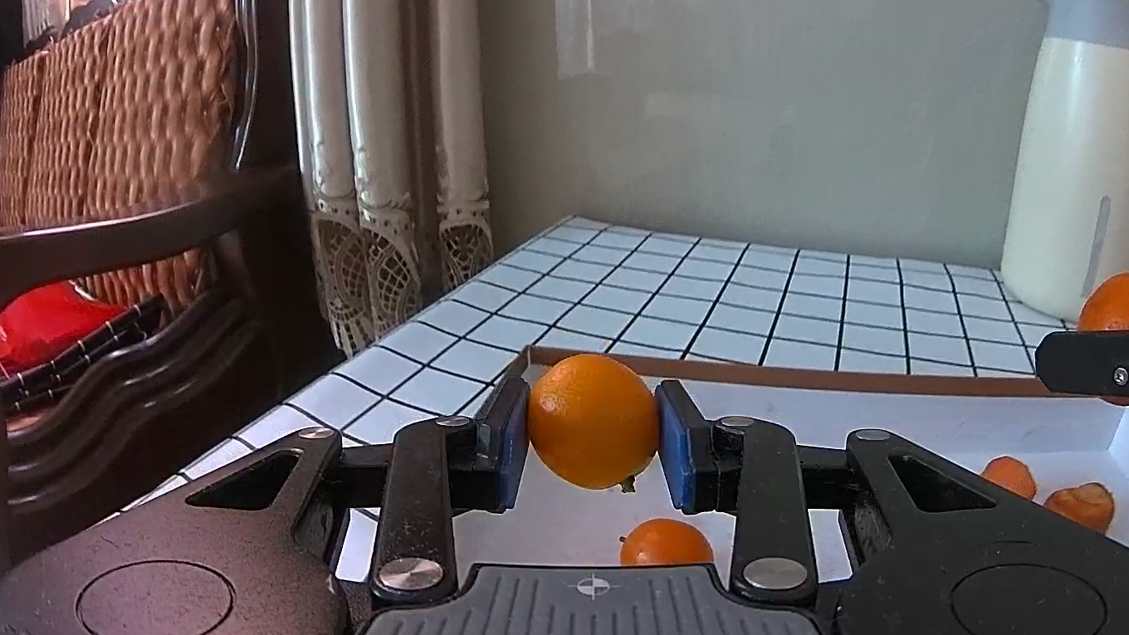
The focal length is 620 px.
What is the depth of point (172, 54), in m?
0.67
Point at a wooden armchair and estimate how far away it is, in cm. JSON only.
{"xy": [144, 168], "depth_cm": 70.0}
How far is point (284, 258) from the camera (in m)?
0.66
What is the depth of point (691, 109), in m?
0.59
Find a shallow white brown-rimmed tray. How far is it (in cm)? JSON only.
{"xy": [1094, 446], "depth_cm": 24.1}
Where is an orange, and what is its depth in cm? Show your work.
Location: (592, 416)
Endpoints: (592, 354), (592, 489)
Size in pixels = 489 - 354 = 135 px
Real size ≈ 3.1 cm
Depth = focal length * real size / size in pixels = 620 * 3.1 / 135 = 14.2 cm
